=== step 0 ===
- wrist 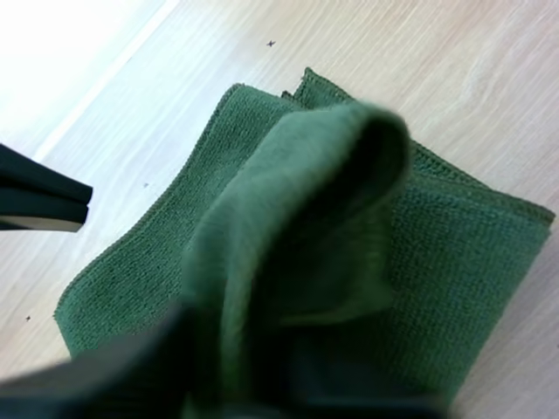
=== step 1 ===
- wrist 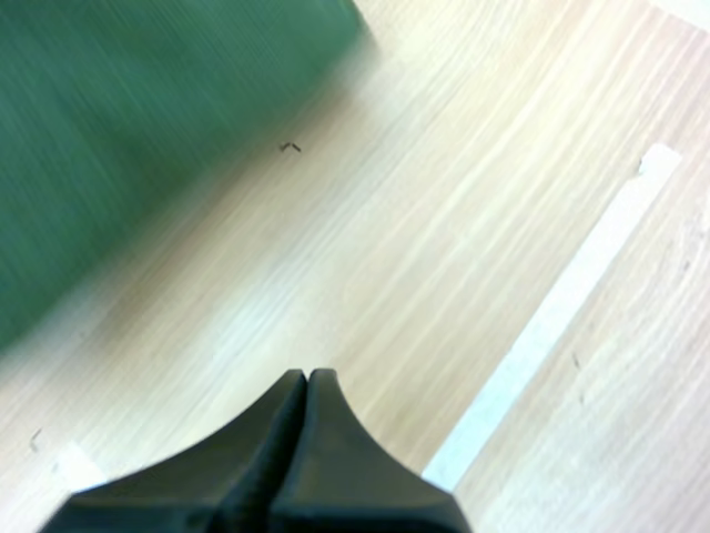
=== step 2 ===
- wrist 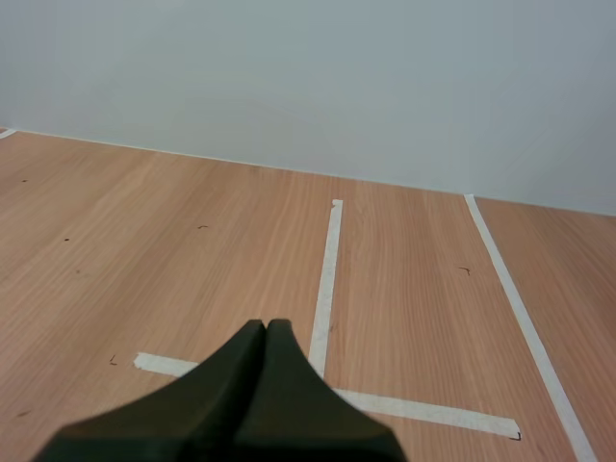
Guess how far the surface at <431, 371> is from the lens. About 26 centimetres
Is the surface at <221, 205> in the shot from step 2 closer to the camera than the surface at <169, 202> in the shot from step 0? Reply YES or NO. NO
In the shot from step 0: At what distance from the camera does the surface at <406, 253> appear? About 13 centimetres
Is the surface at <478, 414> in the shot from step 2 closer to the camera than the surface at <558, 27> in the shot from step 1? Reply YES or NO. NO
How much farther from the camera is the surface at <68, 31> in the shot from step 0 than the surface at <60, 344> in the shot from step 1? 12 centimetres
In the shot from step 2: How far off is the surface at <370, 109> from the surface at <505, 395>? About 31 centimetres
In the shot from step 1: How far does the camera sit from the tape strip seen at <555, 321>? About 16 centimetres
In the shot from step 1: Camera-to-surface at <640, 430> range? About 15 centimetres
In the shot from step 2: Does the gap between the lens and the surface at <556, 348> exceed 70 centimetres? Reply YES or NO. NO
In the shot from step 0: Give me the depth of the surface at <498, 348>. About 13 centimetres
